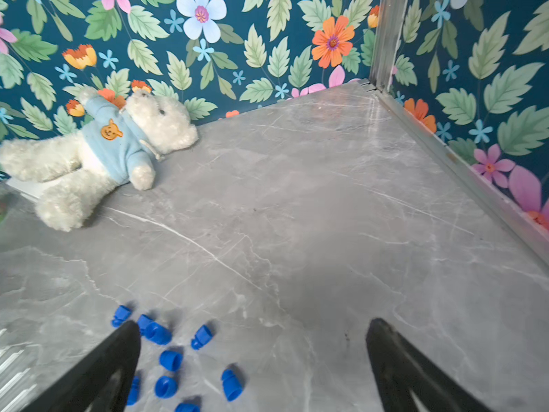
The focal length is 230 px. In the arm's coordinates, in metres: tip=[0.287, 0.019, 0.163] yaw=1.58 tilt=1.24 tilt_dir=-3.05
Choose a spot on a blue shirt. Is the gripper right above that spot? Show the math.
Blue shirt: pixel (106, 149)
Going straight down, the gripper lands at: (290, 389)
Error right in the image ≈ -0.268 m
Error up in the image ≈ 0.304 m
Image right, in the arm's axes = (cos(yaw), sin(yaw)) = (cos(1.58), sin(1.58)) = (-0.009, 1.000)
Image up, in the arm's axes = (-sin(yaw), cos(yaw)) = (-1.000, -0.009)
Move = error right * image right + error up * image up = -0.268 * (-0.009, 1.000) + 0.304 * (-1.000, -0.009) = (-0.302, -0.271) m
Goal = tip + move = (0.287, 0.019) + (-0.302, -0.271) = (-0.015, -0.252) m
Distance to move = sqrt((-0.302)^2 + (-0.271)^2) = 0.406 m
Lined up (within 0.02 m)? 0.406 >= 0.02, so no
